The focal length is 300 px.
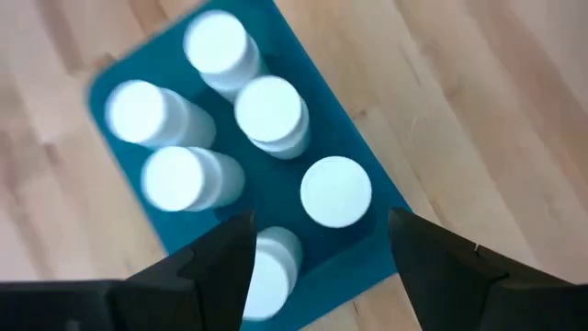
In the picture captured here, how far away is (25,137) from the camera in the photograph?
24.4cm

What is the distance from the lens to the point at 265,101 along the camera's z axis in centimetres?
15.3

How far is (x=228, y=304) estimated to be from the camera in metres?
0.074

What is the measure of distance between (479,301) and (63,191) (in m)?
0.287

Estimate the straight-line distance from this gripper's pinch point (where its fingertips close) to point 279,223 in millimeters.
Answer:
114

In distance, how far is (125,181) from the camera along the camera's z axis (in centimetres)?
23.5

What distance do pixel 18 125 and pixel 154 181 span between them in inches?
7.27

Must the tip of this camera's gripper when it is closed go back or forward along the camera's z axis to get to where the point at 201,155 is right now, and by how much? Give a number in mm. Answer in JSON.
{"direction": "forward", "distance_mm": 56}

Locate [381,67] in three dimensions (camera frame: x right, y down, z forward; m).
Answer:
(0.063, -0.075, 0.220)

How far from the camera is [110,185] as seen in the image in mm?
234

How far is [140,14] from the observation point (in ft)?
0.790

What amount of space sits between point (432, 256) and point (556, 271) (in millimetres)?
193

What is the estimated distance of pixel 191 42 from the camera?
0.522ft

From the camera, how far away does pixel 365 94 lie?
0.220 metres

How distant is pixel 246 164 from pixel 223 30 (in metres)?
0.096

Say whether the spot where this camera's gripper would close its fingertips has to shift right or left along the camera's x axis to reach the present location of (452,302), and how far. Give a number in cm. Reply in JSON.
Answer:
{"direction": "right", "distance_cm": 2.7}

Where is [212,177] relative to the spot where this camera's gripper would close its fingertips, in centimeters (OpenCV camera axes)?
(-5.8, -1.4, 6.1)

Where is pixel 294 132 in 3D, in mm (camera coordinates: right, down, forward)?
(-1, -19, 157)

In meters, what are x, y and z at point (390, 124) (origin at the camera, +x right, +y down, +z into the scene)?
(0.069, -0.032, 0.217)

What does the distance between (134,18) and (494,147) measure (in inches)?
11.61

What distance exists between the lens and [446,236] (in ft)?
0.261

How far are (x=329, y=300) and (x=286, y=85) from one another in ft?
0.377
